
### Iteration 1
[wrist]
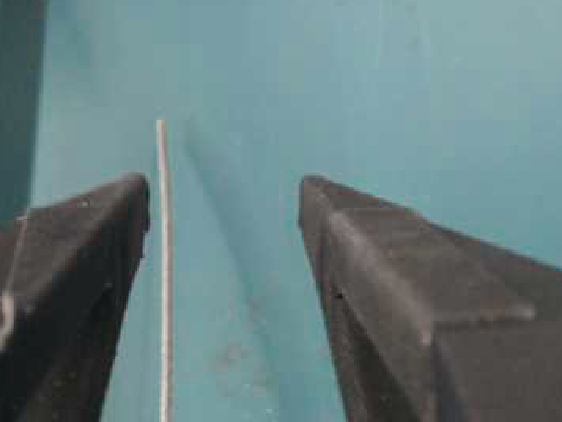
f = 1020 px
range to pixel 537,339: 0.08 meters
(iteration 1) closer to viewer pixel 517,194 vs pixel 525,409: Pixel 525,409

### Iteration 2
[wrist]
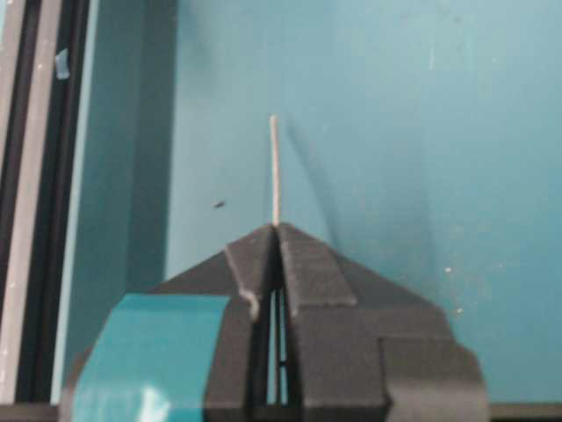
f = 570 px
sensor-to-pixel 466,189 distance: 0.20 meters
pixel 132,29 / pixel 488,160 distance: 0.14 meters

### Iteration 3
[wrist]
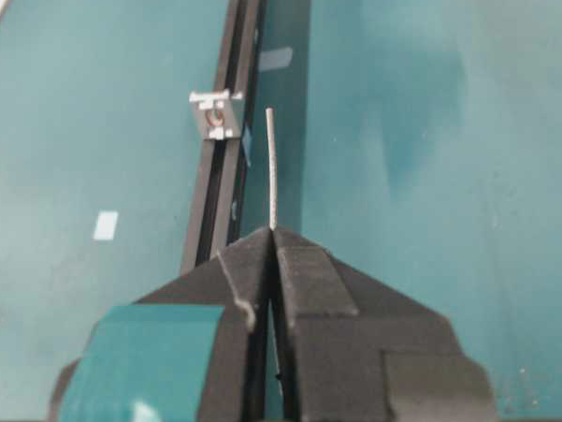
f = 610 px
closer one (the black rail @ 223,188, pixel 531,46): The black rail @ 223,188
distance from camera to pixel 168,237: 0.32 meters
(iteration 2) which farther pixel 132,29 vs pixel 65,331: Pixel 132,29

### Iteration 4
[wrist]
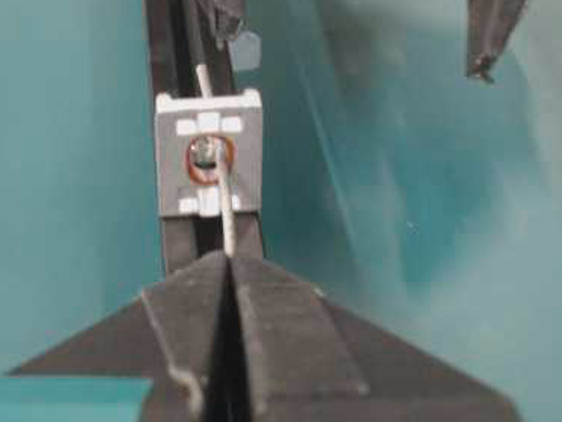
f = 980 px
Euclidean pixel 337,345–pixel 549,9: 0.25 meters
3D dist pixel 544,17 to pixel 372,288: 0.13 meters
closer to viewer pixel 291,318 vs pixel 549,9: Pixel 291,318
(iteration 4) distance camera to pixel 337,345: 0.10 meters
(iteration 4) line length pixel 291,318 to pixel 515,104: 0.19 meters
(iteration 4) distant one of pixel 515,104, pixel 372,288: Pixel 515,104
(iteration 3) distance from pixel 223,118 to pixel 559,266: 0.17 meters
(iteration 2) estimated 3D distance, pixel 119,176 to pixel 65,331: 0.06 meters
